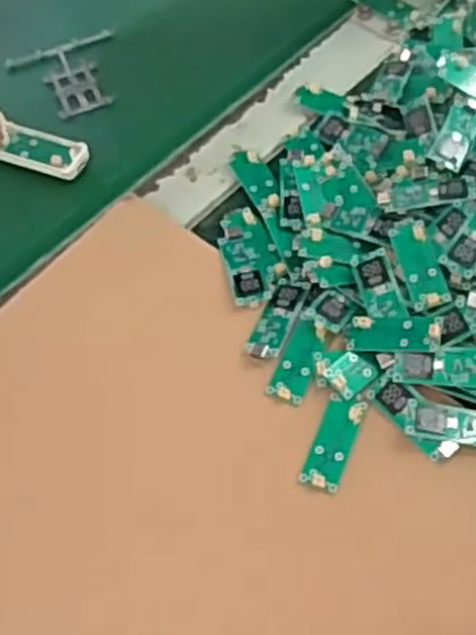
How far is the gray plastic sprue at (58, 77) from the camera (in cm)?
52.8
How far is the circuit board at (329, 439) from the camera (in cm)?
38.5
